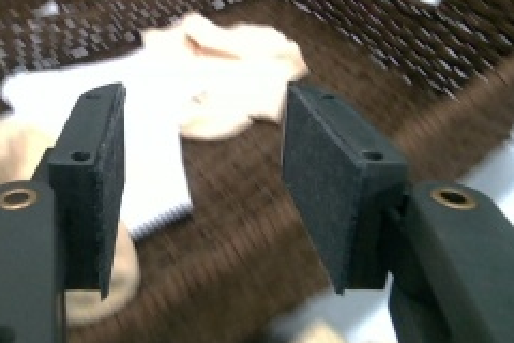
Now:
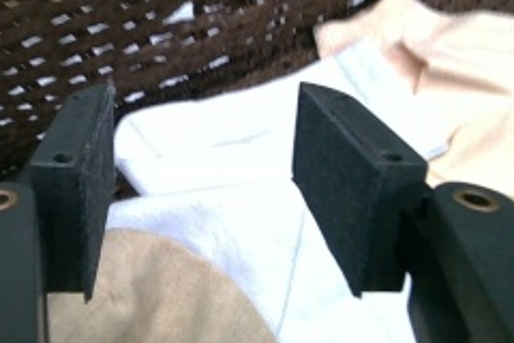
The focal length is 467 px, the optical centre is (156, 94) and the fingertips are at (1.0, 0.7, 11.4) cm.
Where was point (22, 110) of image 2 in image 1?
out of view
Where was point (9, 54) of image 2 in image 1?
out of view
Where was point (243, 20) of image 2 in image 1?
[90, 19]
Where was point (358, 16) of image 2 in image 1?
[169, 26]
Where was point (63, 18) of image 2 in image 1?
out of view
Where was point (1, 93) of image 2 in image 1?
out of view
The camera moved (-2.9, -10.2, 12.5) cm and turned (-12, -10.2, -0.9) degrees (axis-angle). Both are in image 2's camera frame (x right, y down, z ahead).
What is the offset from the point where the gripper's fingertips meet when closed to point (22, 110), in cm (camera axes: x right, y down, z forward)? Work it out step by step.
In image 1: out of view, so can't triangulate
Depth ~ 21.7 cm
Right of the camera = (x - centre x) * depth / focal length = (22 - 156) * 21.7 / 467 = -6.2 cm
Down from the camera = (y - centre y) * depth / focal length = (110 - 94) * 21.7 / 467 = 0.7 cm
Offset = (right, down, depth) - fingertips = (-6.2, 0.7, 21.7) - (1.0, 0.7, 11.4) = (-7.2, 0.0, 10.3) cm
Between the fingers? no
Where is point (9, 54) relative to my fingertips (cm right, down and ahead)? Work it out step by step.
In image 1: out of view, so can't triangulate
Depth ~ 19.2 cm
Right of the camera = (x - centre x) * depth / focal length = (9 - 156) * 19.2 / 467 = -6.0 cm
Down from the camera = (y - centre y) * depth / focal length = (54 - 94) * 19.2 / 467 = -1.6 cm
Offset = (right, down, depth) - fingertips = (-6.0, -1.6, 19.2) - (1.0, 0.7, 11.4) = (-7.0, -2.3, 7.8) cm
Between the fingers? no
